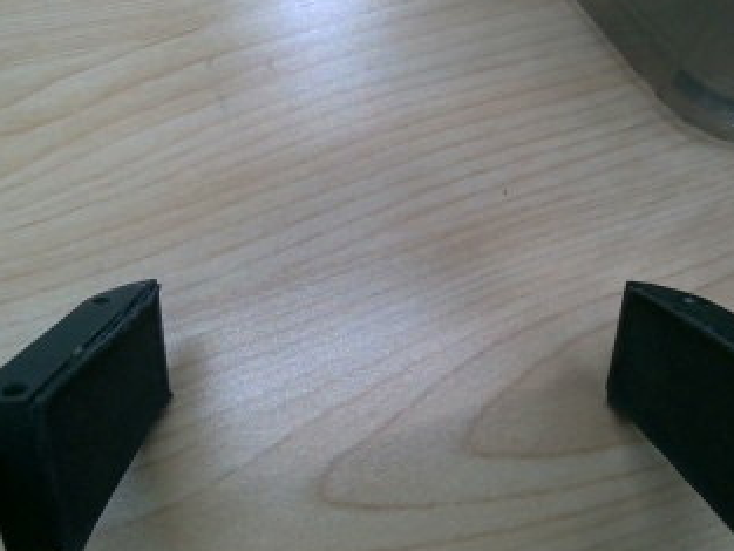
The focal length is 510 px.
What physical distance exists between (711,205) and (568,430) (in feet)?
0.225

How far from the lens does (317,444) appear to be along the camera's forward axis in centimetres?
9.5

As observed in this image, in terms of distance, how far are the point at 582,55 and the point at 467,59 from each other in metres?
0.033

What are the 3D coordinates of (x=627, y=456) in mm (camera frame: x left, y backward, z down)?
(-48, -96, 34)

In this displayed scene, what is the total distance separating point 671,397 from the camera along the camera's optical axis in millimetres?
77

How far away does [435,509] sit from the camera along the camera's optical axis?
0.297 ft

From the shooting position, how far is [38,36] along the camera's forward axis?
0.470ft

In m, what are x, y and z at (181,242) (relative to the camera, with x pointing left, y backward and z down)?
(0.042, -0.114, -0.007)

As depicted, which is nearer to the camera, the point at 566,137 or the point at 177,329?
the point at 177,329

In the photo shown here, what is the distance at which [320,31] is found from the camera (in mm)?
148

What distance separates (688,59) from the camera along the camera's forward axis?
0.141 meters

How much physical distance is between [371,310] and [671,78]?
0.105 metres

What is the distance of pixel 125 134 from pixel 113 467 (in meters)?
0.089

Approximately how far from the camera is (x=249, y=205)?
119 millimetres

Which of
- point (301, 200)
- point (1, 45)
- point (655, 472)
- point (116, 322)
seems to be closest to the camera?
point (116, 322)

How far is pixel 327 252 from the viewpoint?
11.4cm

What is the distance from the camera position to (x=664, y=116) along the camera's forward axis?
0.138 m

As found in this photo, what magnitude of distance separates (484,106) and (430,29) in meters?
0.033

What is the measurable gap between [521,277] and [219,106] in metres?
0.088

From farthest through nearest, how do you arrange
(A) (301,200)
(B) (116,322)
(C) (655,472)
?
(A) (301,200) > (C) (655,472) > (B) (116,322)

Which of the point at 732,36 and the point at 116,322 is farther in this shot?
the point at 732,36

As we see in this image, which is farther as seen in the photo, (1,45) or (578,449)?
(1,45)

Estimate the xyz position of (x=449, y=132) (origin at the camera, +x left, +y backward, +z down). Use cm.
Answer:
(-2.1, -13.2, -3.7)
